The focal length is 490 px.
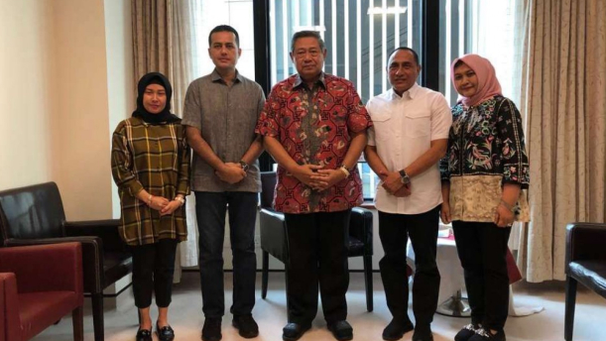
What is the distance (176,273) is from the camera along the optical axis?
10.9 ft

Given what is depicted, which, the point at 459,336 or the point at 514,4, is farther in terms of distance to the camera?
the point at 514,4

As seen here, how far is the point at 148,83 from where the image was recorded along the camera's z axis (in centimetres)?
232

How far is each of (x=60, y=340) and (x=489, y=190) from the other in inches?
87.9

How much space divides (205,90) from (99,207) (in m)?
1.14

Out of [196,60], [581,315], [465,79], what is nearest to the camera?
[465,79]

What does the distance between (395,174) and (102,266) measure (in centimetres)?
141

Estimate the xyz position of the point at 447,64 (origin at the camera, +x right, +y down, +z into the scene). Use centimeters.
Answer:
(105, -77, 356)

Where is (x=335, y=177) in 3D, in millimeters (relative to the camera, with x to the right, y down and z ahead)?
(151, 34, 2258)

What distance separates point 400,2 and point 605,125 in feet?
5.28

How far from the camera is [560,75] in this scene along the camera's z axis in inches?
119

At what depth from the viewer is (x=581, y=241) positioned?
2371 mm

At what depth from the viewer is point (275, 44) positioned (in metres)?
3.67

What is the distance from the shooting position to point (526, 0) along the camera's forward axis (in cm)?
308

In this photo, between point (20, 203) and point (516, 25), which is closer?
point (20, 203)

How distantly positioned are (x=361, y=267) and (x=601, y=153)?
1734mm

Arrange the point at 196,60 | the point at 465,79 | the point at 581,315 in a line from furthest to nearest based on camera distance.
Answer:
the point at 196,60, the point at 581,315, the point at 465,79

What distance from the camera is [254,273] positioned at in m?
2.55

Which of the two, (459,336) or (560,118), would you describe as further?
(560,118)

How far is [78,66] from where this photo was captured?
116 inches

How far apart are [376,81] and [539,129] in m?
1.18

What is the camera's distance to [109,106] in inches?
116

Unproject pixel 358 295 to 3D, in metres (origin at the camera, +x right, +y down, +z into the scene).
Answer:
(0.36, 0.81, 3.15)
